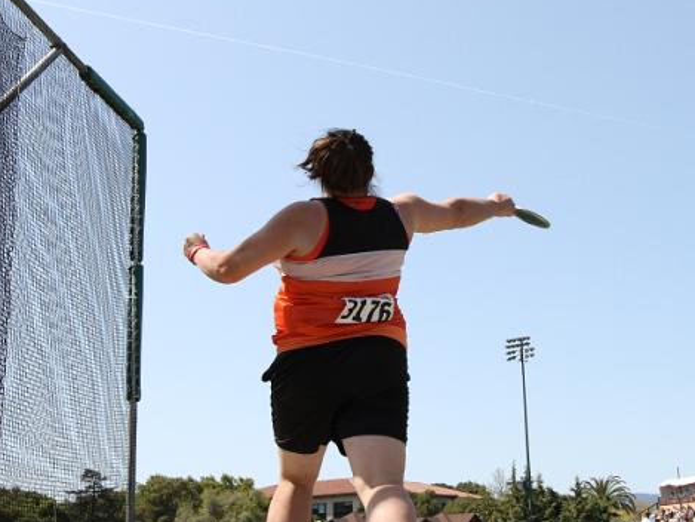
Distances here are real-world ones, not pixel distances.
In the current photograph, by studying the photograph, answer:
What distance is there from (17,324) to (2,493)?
4.22 ft

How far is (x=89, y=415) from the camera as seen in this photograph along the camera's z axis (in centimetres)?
944

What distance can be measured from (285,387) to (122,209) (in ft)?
26.2

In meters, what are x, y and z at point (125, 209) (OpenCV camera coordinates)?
(-2.35, -0.54, 10.80)

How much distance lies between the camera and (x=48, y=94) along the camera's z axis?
9156mm

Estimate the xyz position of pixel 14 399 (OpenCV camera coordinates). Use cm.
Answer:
(-256, 107, 789)

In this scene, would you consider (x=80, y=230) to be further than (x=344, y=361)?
Yes

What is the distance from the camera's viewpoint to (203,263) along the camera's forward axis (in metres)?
3.20

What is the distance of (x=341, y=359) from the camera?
3.02m

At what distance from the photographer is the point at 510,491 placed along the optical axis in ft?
227

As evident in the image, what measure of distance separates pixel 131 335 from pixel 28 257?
7.11ft

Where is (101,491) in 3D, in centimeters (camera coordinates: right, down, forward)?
(-233, 219, 966)

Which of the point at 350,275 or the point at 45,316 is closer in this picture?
the point at 350,275

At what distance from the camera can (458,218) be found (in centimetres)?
350

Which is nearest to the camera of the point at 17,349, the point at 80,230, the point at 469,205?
the point at 469,205

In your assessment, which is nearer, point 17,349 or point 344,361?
point 344,361

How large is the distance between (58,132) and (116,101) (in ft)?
4.59

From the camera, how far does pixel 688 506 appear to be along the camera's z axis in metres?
56.4

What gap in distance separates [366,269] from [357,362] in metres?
0.31

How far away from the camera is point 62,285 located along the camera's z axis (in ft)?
29.6

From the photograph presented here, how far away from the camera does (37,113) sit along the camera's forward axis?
8.85 metres

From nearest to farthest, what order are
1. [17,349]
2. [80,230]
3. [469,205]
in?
[469,205] → [17,349] → [80,230]

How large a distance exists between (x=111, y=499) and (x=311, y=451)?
7.28m
